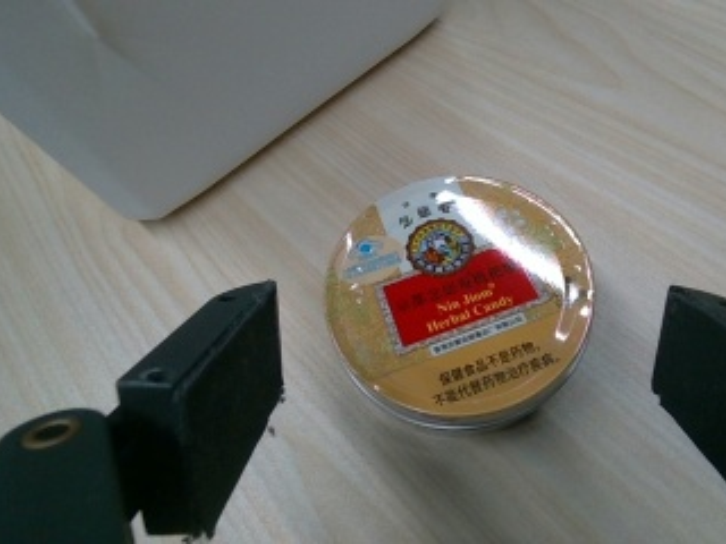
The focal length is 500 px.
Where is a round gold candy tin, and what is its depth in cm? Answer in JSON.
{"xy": [461, 275], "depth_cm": 12.9}
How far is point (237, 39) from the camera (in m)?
0.148
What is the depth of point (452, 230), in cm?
13.6
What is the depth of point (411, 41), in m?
0.211
